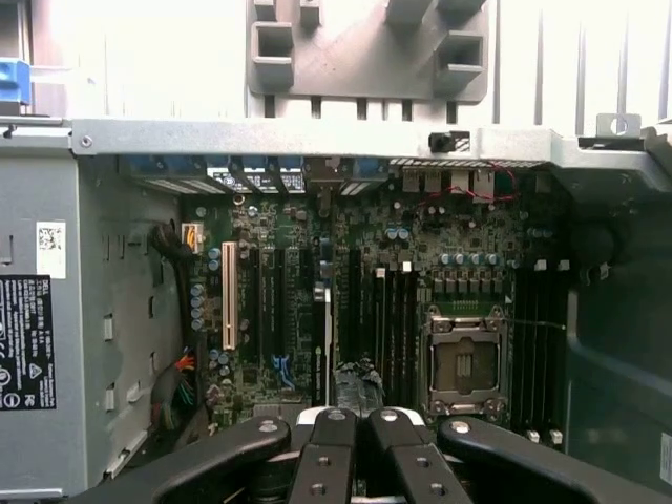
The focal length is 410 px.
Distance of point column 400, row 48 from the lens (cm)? roughly 35.3 centimetres
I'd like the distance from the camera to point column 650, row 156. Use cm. roughly 21.7 centimetres
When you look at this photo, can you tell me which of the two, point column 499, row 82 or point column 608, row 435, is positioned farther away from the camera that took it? point column 499, row 82
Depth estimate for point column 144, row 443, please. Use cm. roughly 25.5 centimetres
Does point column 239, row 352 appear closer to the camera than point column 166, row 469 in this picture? no
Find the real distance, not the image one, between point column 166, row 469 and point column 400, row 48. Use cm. roughly 36.1 centimetres
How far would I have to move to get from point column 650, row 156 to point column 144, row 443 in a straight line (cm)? roughly 33.4 centimetres
